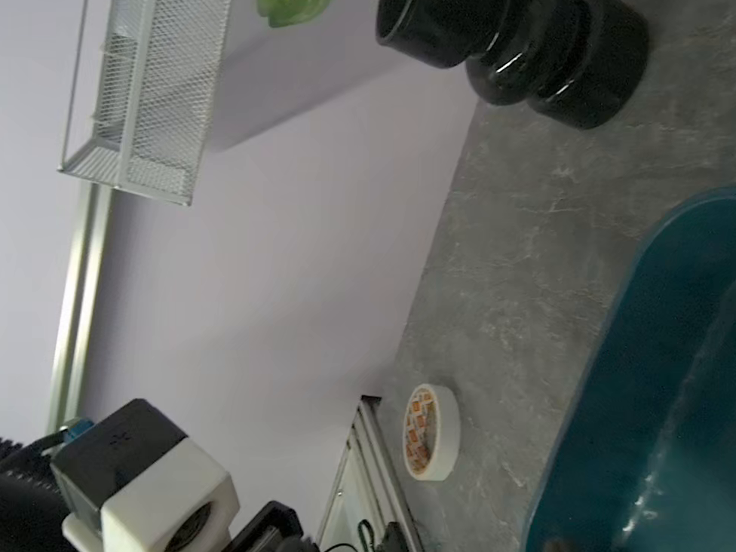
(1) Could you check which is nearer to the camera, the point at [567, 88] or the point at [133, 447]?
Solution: the point at [133, 447]
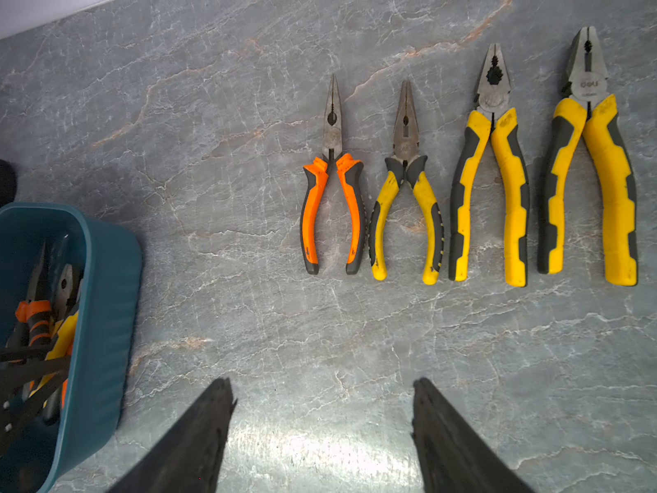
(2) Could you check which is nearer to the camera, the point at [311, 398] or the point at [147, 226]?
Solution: the point at [311, 398]
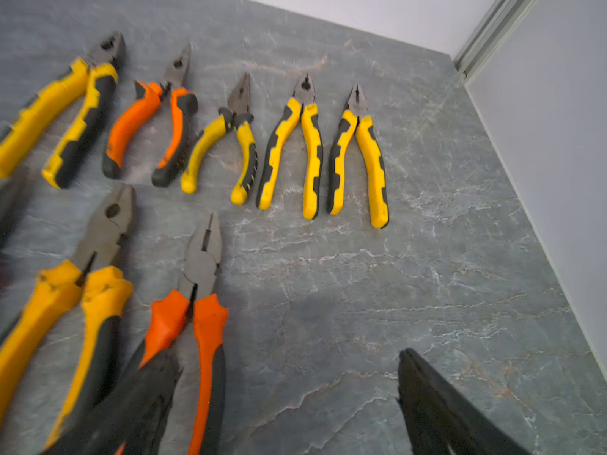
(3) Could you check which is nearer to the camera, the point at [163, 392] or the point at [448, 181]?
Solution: the point at [163, 392]
